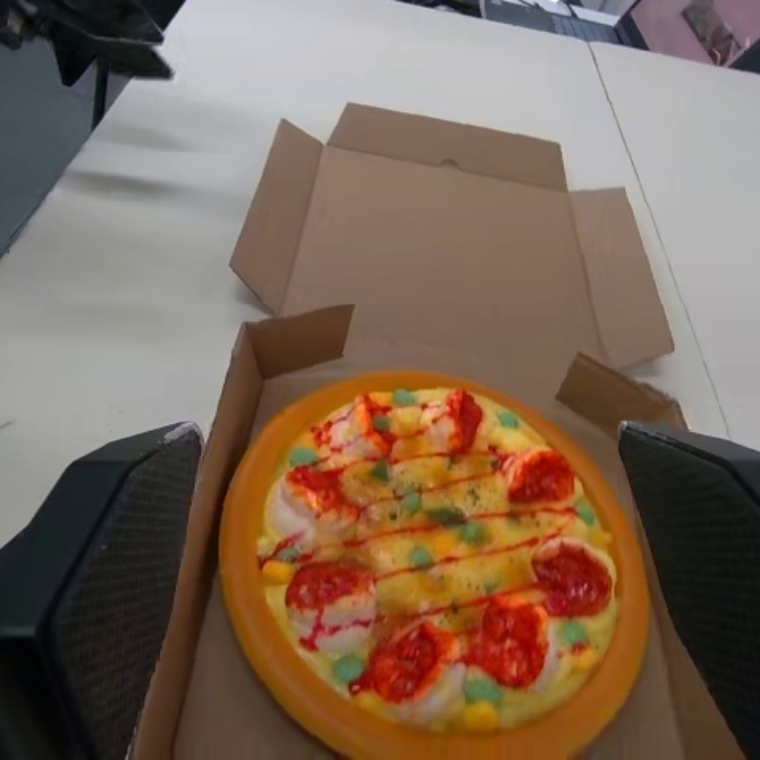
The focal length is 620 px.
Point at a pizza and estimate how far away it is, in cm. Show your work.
Location: (439, 570)
Edge pixels: (347, 404), (524, 722)
Size in the image = √((524 - 347)² + (722 - 404)²) = 364 px
Actual size ≈ 14.0 cm
Distance = focal length × actual size / size in the image = 620 × 14.0 / 364 = 23.8 cm
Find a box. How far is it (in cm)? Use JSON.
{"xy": [485, 273], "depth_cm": 37.3}
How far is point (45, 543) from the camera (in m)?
0.063
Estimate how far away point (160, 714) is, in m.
0.188
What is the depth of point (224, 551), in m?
0.228
